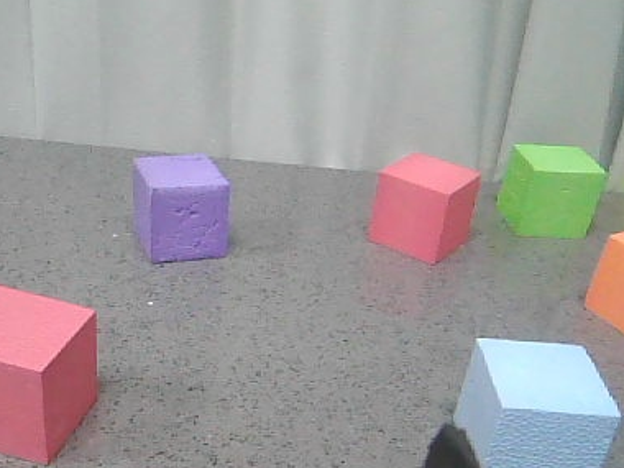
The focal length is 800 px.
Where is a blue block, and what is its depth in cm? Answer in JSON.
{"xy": [539, 414], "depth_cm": 39.4}
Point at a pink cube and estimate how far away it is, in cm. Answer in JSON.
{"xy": [13, 363], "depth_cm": 38.4}
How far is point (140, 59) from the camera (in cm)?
73.4
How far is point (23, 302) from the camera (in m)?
0.425
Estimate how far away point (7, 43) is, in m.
0.729
